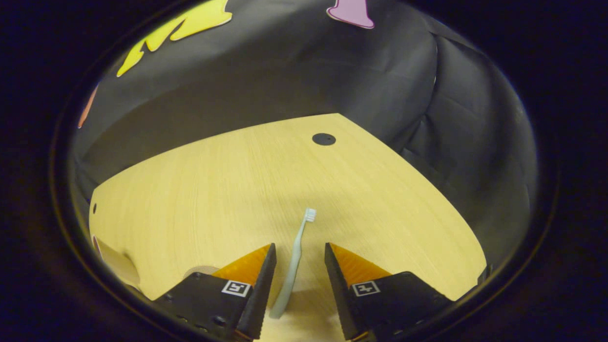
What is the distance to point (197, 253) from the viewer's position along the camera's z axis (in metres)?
0.152

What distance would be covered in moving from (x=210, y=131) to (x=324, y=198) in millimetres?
363

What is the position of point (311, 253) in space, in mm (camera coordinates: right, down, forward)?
(10, 116, 169)

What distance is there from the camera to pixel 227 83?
11.06 inches

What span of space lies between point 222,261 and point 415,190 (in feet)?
1.135

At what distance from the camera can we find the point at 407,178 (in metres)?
0.268

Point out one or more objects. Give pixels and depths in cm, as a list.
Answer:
- pale toothbrush (295, 262): 15.6 cm

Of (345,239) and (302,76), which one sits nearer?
(345,239)

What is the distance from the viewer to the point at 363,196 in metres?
0.240

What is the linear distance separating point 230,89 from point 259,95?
0.078 meters

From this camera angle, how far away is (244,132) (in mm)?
400

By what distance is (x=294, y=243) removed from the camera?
6.99 inches

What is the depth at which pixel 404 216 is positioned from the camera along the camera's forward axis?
20.4cm

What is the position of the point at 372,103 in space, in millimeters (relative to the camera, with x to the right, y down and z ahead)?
(221, -249, 432)

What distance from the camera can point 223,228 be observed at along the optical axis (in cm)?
19.1

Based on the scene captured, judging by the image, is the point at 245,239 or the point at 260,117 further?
the point at 260,117

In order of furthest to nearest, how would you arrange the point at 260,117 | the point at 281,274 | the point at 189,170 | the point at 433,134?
the point at 433,134 → the point at 260,117 → the point at 189,170 → the point at 281,274

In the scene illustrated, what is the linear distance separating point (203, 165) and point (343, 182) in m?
0.295
